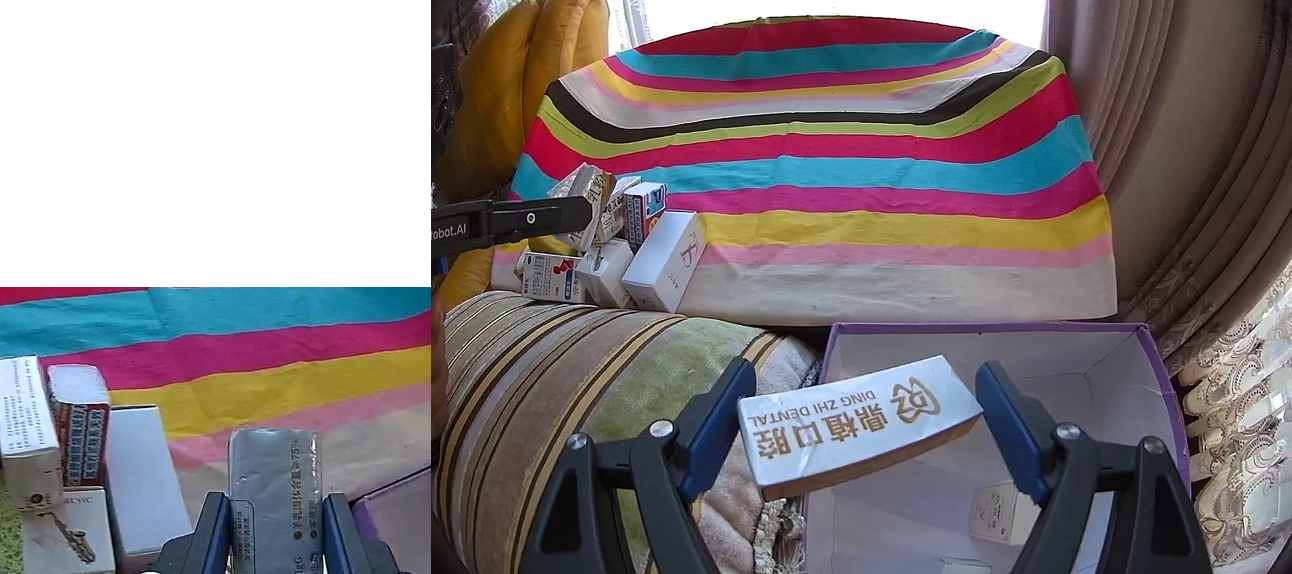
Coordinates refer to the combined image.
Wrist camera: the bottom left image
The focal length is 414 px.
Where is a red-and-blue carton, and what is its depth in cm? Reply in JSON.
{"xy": [83, 433], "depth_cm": 17.8}
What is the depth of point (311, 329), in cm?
39.3
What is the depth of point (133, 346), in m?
0.302
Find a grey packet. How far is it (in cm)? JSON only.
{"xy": [276, 503], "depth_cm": 11.3}
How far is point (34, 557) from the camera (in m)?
0.141
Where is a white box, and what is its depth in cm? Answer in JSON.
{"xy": [147, 490], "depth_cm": 19.6}
